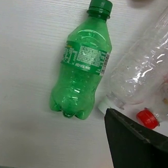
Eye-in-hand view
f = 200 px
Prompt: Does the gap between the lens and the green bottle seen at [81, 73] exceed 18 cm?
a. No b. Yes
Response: b. Yes

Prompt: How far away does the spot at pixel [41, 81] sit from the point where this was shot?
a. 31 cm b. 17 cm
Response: a. 31 cm

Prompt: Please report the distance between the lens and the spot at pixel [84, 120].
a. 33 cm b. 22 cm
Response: a. 33 cm

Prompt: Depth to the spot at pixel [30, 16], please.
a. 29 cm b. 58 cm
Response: a. 29 cm

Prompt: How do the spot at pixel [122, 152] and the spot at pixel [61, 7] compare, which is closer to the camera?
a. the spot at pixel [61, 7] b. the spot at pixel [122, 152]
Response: b. the spot at pixel [122, 152]

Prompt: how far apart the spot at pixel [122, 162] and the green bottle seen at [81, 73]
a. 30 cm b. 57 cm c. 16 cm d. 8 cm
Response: c. 16 cm

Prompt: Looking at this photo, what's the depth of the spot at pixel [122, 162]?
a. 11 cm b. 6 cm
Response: a. 11 cm

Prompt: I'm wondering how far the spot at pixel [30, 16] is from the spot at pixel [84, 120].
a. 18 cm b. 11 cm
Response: a. 18 cm

